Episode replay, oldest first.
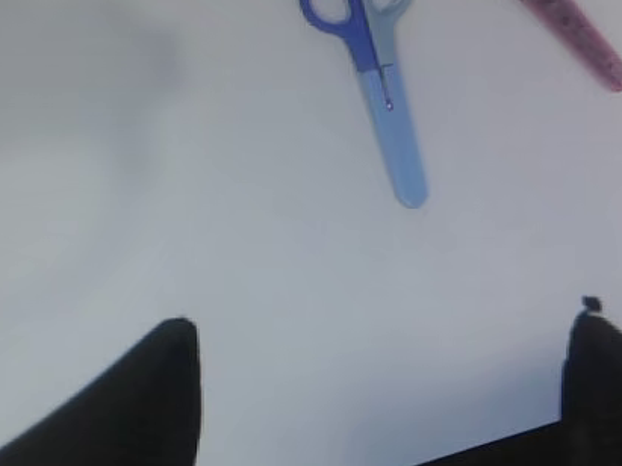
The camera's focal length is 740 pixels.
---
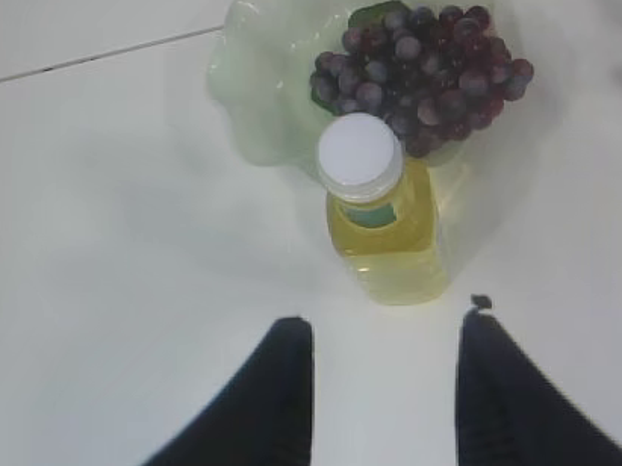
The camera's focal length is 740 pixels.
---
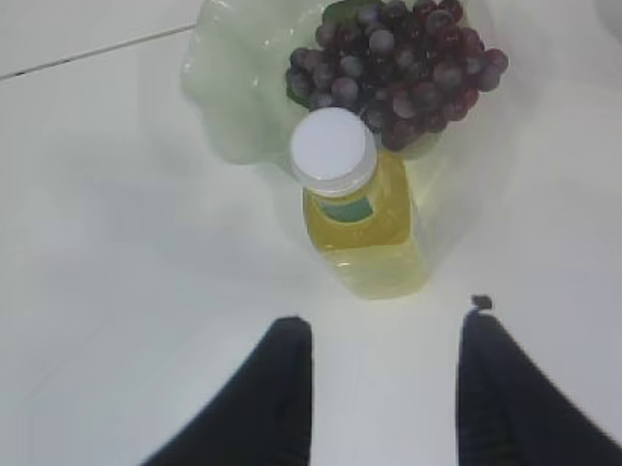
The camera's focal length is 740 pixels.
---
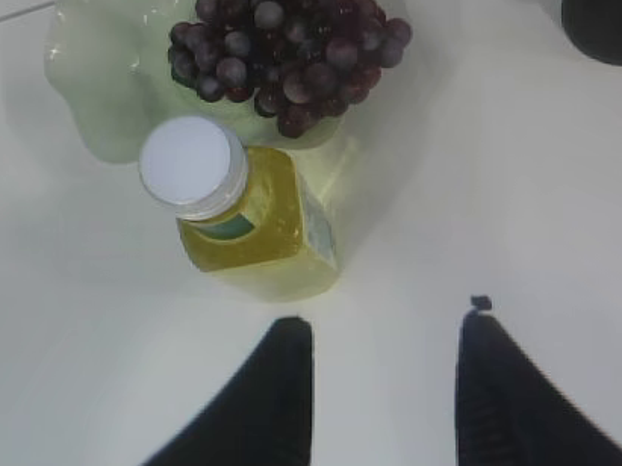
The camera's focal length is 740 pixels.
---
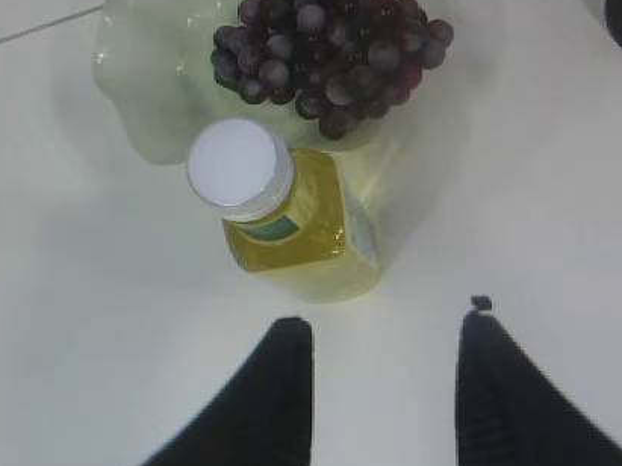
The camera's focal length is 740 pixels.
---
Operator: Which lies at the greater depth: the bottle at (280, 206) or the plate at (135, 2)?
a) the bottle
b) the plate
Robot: b)
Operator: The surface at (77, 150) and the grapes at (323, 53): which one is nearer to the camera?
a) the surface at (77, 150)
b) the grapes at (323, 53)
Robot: b)
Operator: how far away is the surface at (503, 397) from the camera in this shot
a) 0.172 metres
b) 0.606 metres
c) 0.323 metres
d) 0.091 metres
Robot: d)
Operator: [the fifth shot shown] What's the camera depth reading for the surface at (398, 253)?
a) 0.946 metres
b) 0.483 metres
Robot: b)
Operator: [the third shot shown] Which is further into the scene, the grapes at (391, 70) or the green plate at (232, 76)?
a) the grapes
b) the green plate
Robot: b)
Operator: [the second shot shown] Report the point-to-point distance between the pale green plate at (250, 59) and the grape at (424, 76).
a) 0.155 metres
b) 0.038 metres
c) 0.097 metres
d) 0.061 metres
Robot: a)
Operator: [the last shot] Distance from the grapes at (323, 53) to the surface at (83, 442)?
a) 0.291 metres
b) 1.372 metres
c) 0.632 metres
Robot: a)
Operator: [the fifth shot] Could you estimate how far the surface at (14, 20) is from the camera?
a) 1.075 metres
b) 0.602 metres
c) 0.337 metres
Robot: b)
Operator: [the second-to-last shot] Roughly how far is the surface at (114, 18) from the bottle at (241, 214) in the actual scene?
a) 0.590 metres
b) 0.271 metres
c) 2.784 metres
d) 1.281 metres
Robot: b)
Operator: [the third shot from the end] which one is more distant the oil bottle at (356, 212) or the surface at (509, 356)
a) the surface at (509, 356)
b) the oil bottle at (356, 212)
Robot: b)
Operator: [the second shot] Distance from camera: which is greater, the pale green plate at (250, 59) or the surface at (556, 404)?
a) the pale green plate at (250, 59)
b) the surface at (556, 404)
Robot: a)
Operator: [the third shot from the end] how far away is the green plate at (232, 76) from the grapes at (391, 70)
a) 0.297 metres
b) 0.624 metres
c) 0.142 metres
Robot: c)
